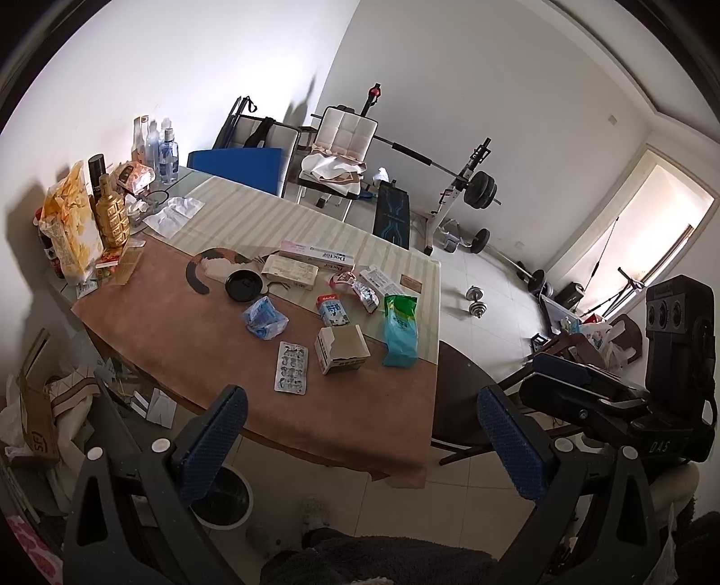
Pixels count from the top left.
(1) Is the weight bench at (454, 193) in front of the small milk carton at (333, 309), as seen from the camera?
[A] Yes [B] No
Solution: [B] No
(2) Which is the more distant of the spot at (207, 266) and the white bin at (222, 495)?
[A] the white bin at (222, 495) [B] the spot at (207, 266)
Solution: [A] the white bin at (222, 495)
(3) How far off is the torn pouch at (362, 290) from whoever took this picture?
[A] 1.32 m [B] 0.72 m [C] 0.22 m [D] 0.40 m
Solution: [B] 0.72 m
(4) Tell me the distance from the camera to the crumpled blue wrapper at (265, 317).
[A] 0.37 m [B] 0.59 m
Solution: [B] 0.59 m
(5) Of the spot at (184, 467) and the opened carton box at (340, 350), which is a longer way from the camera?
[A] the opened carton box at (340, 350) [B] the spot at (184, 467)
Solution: [A] the opened carton box at (340, 350)
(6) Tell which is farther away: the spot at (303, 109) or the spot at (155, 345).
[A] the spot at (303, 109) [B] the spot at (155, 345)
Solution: [A] the spot at (303, 109)
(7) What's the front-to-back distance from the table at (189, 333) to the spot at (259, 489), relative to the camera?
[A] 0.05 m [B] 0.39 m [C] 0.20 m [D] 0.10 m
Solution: [B] 0.39 m
